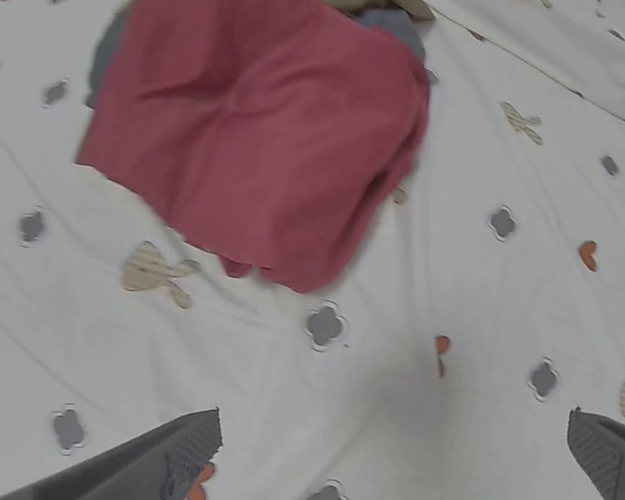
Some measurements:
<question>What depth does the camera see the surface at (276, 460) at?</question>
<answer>32.3 cm.</answer>
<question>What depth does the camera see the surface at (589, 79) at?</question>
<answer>49.0 cm.</answer>
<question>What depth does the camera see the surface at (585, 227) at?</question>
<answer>42.2 cm.</answer>
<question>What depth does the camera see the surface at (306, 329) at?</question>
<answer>36.4 cm.</answer>
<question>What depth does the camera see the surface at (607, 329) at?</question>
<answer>37.8 cm.</answer>
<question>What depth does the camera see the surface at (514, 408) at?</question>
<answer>34.8 cm.</answer>
